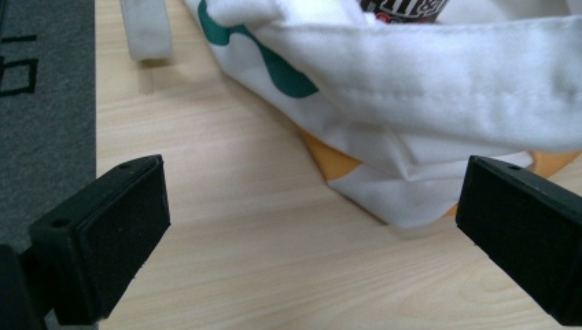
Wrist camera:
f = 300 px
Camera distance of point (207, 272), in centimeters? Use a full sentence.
From the lens, point (207, 272) is about 16.1 centimeters away.
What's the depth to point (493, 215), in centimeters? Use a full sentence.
Point (493, 215) sits 7.9 centimeters from the camera.
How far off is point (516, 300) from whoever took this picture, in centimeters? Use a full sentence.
Along the camera's viewing axis, point (516, 300) is 16.7 centimeters out.
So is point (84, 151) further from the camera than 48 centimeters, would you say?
Yes
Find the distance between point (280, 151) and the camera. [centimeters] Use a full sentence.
Point (280, 151) lies at roughly 18.6 centimeters from the camera.
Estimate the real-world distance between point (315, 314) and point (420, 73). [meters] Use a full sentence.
A string stretched from point (315, 314) to point (420, 73) would measure 0.128 meters.
